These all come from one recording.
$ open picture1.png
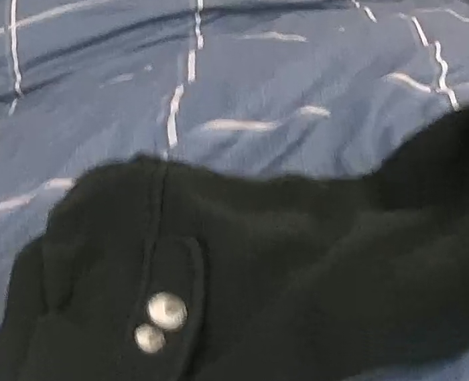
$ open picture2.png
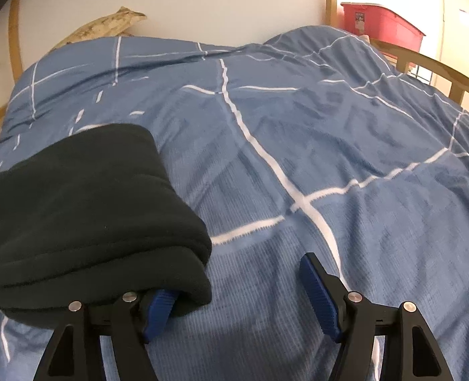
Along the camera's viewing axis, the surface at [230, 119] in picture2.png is 27.9 cm out.
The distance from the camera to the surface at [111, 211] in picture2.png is 9.4 cm.
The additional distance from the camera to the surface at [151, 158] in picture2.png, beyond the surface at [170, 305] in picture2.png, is 6.1 cm.
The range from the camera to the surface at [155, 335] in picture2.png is 6.4 cm.
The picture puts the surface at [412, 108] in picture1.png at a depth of 37.4 cm.
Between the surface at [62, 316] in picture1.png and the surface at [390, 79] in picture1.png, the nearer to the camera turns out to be the surface at [62, 316] in picture1.png.
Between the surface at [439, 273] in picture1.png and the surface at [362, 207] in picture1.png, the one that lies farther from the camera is the surface at [362, 207] in picture1.png.
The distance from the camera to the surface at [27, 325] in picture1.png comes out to 19.7 cm.
